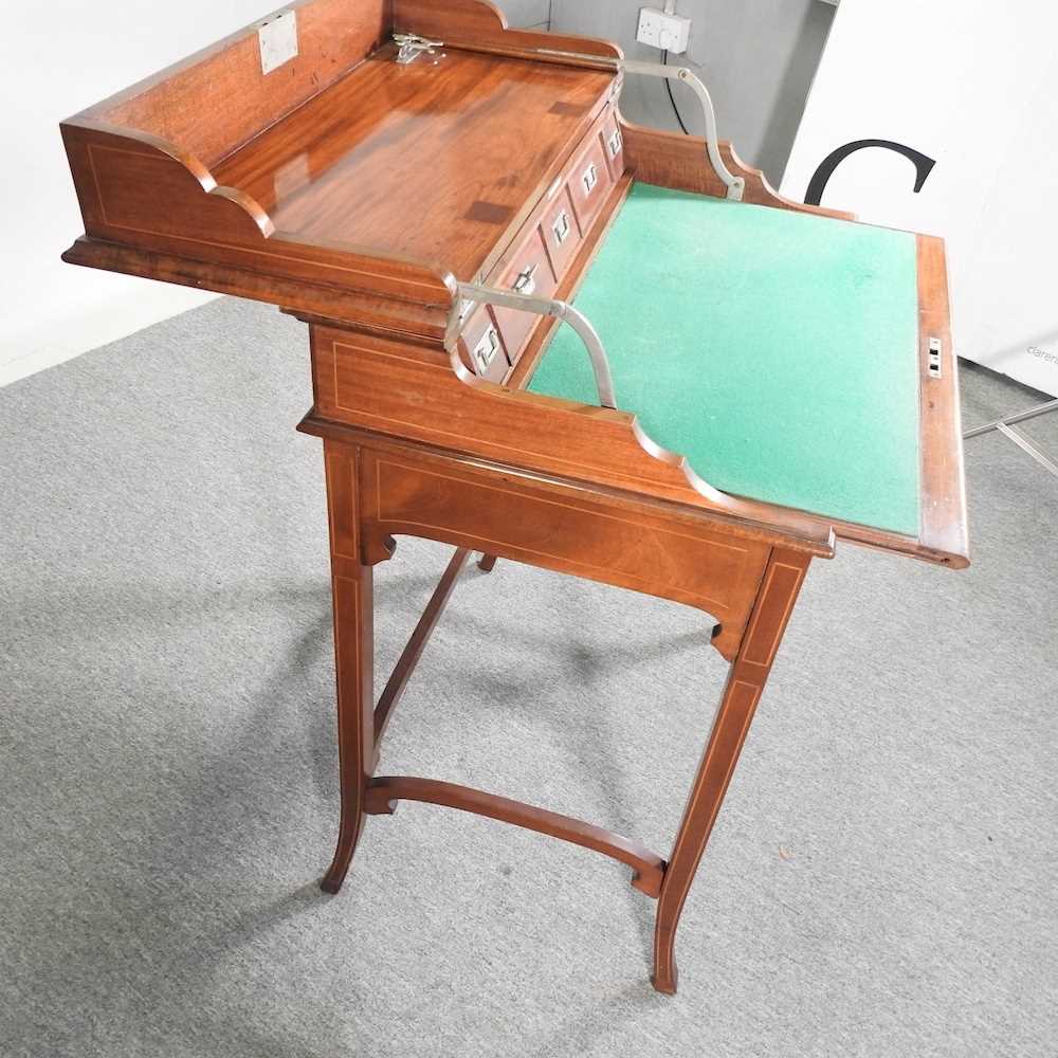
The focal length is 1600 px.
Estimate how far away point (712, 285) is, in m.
2.397
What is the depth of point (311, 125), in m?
2.295
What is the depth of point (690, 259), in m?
2.460
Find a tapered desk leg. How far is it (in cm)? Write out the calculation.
Position in the image: (349, 655)
Edges: (340, 887), (346, 452)
Span in pixels = √((346 - 340)² + (887 - 452)²) = 435 px
Physical span ≈ 64.0 cm
Distance from the camera = focal length × physical span / span in pixels = 1600 × 64.0 / 435 = 235.4 cm
